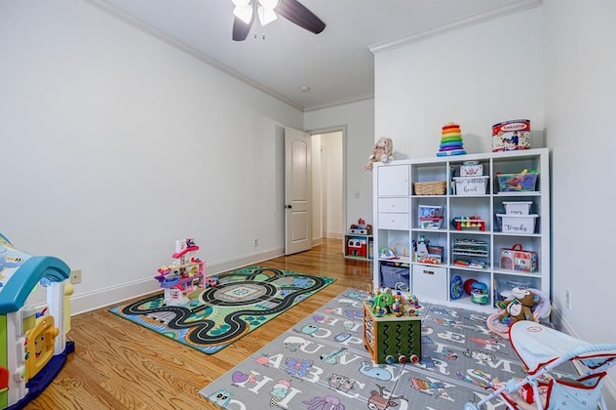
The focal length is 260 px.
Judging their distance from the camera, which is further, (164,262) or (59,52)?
(164,262)

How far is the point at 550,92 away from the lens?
207 centimetres

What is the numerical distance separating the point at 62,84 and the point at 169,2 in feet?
3.66

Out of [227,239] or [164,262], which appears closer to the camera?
[164,262]

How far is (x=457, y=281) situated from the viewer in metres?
2.39

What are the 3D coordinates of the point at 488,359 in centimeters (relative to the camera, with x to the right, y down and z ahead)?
(105, 90, 152)

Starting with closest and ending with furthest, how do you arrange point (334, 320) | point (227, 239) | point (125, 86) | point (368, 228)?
point (334, 320) → point (125, 86) → point (227, 239) → point (368, 228)

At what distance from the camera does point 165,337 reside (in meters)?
1.80

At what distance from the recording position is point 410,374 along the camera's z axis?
1.39 m

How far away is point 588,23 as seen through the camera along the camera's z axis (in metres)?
1.38

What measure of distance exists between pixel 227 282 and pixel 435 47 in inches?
134

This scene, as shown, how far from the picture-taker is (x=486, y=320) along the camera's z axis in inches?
77.7

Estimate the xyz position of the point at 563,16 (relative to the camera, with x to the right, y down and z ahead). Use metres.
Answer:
(1.73, -1.27, 1.75)

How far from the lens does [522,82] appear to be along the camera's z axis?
2.36 m

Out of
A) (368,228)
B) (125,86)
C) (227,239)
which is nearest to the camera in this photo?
(125,86)

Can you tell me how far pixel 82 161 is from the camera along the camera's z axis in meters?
2.20

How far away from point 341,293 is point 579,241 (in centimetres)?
179

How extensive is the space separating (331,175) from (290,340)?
210 inches

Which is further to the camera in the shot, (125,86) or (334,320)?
(125,86)

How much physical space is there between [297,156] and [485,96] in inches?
113

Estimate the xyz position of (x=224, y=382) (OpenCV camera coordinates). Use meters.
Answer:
(-0.43, 0.92, 1.35)

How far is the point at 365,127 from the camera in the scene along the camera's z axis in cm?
438

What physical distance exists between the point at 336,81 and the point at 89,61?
9.46ft
